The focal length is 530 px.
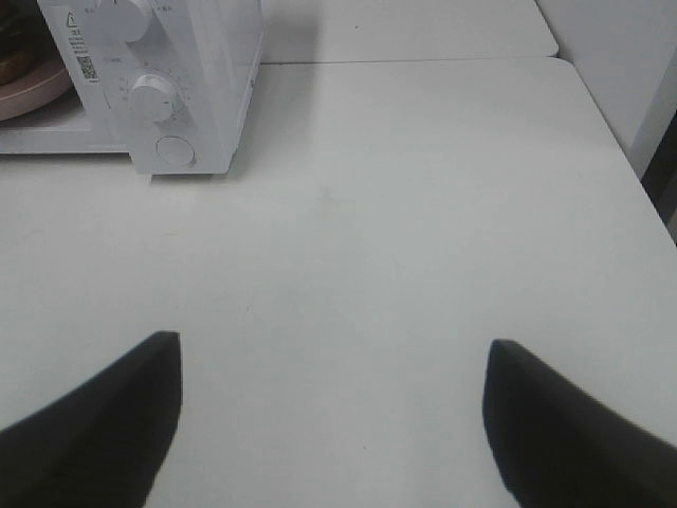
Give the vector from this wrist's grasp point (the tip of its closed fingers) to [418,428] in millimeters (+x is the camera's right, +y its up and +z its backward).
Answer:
(53, -97, -234)

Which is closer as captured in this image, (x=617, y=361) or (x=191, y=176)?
(x=617, y=361)

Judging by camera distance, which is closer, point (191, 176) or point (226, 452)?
point (226, 452)

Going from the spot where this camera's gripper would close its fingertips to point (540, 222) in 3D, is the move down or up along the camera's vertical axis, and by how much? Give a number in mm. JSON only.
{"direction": "up", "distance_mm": 43}

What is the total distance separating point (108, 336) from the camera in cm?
41.4

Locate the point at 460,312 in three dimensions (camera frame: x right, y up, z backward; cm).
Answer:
(9.6, -6.1, -41.7)

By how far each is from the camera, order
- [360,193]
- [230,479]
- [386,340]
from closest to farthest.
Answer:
[230,479] → [386,340] → [360,193]

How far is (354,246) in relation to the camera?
470mm

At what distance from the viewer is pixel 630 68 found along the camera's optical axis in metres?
0.544

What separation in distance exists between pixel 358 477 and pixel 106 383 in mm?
280

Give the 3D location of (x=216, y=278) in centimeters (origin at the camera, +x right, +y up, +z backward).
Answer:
(-10.5, -3.7, -45.0)

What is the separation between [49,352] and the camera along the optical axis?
40.6 cm

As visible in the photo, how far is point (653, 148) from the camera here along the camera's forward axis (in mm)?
540

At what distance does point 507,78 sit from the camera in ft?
2.135

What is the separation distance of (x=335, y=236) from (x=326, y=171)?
93 millimetres

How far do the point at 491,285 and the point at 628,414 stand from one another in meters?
0.130

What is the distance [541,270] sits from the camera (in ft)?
1.456

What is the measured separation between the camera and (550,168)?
20.98 inches

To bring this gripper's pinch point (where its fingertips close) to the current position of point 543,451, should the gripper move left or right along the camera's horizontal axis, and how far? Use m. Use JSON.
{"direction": "right", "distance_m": 0.036}

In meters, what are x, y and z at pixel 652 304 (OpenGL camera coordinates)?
(0.244, -0.054, -0.417)

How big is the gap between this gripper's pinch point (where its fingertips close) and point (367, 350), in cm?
28.2

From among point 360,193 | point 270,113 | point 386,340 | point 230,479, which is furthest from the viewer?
point 270,113

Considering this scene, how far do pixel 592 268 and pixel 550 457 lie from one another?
392mm

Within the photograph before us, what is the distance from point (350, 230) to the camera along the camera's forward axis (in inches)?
19.09

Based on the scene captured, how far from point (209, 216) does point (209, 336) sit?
0.137 meters

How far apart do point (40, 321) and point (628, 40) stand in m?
0.608

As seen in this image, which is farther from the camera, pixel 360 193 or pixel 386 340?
pixel 360 193
